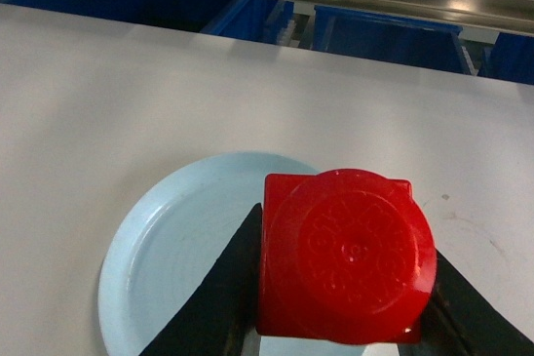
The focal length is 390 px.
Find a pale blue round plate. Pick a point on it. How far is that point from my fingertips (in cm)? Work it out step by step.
Where the fingertips would meet: pixel (326, 217), depth ≈ 10.1 cm
Pale blue round plate: pixel (169, 241), depth ≈ 28.0 cm
Ahead = object depth - fingertip depth = 28.0 - 10.1 = 17.9 cm
Right of the fingertips ≈ -9.8 cm
Down from the fingertips ≈ 5.8 cm
Total distance = √(ahead² + right² + down²) = √(17.9² + (-9.8)² + 5.8²) = 21.2 cm
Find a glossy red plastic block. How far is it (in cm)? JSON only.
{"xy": [348, 270], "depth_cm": 6.3}
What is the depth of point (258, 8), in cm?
84.4
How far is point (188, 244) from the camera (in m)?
0.280
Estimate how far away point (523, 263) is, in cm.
28.6
